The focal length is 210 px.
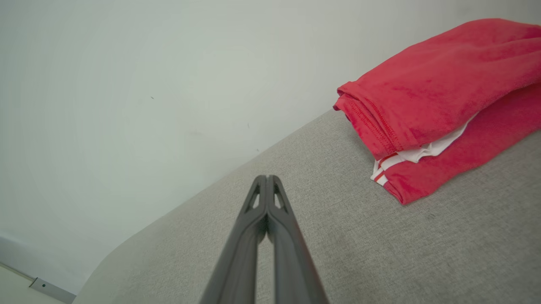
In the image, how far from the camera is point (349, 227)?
0.191m

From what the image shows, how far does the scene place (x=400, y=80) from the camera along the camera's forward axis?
189mm

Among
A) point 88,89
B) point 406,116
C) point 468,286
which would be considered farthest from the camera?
point 88,89

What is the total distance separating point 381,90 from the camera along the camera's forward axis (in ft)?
0.648

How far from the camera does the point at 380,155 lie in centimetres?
17.6

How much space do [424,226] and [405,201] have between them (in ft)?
0.072

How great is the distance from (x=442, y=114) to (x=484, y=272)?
0.112m

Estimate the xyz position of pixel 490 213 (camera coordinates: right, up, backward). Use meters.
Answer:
(0.156, -0.042, -0.141)

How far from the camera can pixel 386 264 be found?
0.155m

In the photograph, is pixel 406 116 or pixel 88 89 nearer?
pixel 406 116

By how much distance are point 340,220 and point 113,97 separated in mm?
491

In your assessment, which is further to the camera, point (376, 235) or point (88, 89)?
point (88, 89)

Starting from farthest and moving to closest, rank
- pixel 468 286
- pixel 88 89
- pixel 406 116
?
pixel 88 89
pixel 406 116
pixel 468 286

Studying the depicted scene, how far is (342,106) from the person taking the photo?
20.7 centimetres

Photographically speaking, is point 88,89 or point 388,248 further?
point 88,89

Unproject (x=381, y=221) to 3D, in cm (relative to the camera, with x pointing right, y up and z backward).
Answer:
(9.6, -5.9, -17.8)

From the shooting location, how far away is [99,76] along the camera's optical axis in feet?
1.348

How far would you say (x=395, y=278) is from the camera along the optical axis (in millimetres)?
146

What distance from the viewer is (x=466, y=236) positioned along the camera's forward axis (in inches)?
5.51

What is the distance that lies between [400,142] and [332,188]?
91 millimetres

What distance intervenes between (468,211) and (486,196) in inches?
0.69

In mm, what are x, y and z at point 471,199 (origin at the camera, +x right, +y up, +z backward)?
(153, -35, -153)

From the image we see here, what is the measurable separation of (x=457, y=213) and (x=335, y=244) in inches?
3.80
